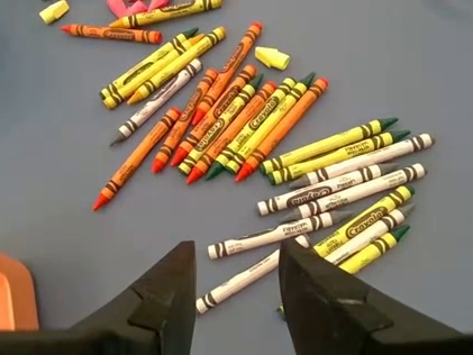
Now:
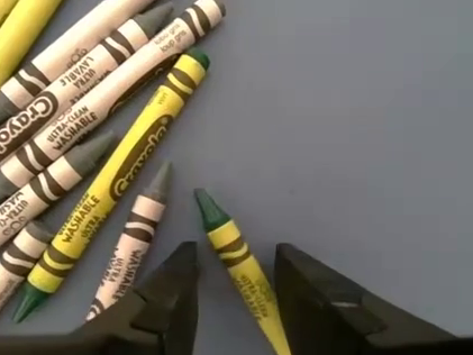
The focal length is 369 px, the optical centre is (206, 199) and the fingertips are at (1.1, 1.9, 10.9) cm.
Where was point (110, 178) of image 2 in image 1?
[348, 227]
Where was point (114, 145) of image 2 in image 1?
[351, 216]
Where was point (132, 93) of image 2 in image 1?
[367, 197]
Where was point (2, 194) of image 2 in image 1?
[295, 218]
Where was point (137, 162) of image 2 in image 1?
[363, 223]
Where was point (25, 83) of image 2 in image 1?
[318, 176]
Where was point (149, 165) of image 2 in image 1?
[366, 228]
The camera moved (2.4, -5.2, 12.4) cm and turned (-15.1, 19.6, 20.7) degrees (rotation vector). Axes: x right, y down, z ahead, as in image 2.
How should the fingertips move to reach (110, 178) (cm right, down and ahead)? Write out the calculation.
In image 1: (348, 227)
Lens distortion: small
Corrected for the turn = (348, 227) rotated by (15.1, -19.6, -20.7) degrees = (203, 103)
Shift in x = 203 - 110 = 93 px
Pixels from centre = 203 - 206 = -3 px
Depth = (focal length × move right - pixels from centre × move ahead) / shift = (369 × 2.4 - (-3) × 12.4) / 93 = (885.6 - (-37.2)) / 93 = 922.8 / 93 = 9.9 cm
Right of the camera = (x - centre x) × depth / focal length = (110 - 206) × 9.9 / 369 = -2.6 cm
Down from the camera = (y - centre y) × depth / focal length = (178 - 199) × 9.9 / 369 = -0.6 cm
From the fingertips = (right, down, depth) - fingertips = (-2.6, -0.6, 9.9) - (1.1, 1.9, 10.9) = (-3.7, -2.5, -1.0) cm
Between the fingers? no
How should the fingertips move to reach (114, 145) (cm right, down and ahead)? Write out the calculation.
In image 1: (351, 216)
Lens distortion: small
Corrected for the turn = (351, 216) rotated by (15.1, -19.6, -20.7) degrees = (202, 92)
Shift in x = 202 - 114 = 88 px
Pixels from centre = 202 - 206 = -4 px
Depth = (focal length × move right - pixels from centre × move ahead) / shift = (369 × 2.4 - (-4) × 12.4) / 88 = (885.6 - (-49.6)) / 88 = 935.2 / 88 = 10.6 cm
Right of the camera = (x - centre x) × depth / focal length = (114 - 206) × 10.6 / 369 = -2.6 cm
Down from the camera = (y - centre y) × depth / focal length = (145 - 199) × 10.6 / 369 = -1.6 cm
From the fingertips = (right, down, depth) - fingertips = (-2.6, -1.6, 10.6) - (1.1, 1.9, 10.9) = (-3.7, -3.5, -0.3) cm
Between the fingers? no
